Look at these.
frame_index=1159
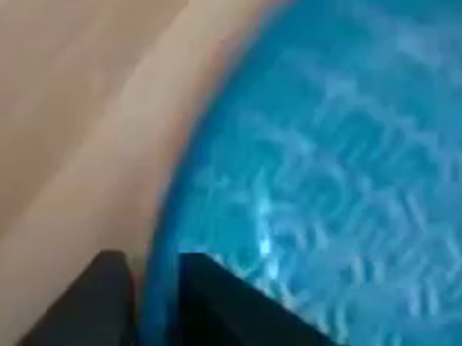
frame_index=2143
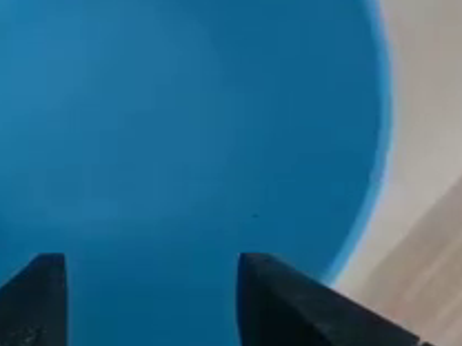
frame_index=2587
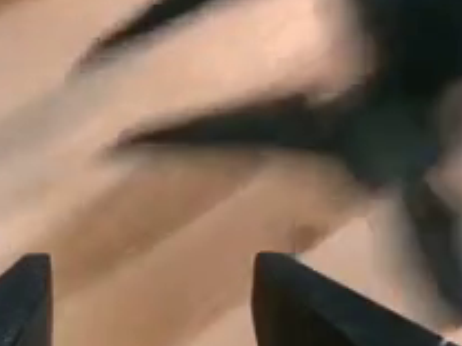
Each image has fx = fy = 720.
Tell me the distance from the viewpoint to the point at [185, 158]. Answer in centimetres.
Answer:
35.6 centimeters.
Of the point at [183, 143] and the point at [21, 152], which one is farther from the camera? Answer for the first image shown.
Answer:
The point at [183, 143].
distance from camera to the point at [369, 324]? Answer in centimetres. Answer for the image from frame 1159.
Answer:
12.4 centimeters.
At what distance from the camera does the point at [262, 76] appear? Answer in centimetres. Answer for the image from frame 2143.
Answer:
23.2 centimeters.
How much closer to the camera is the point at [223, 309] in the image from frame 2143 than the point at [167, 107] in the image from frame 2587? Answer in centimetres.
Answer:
15.1 centimeters.
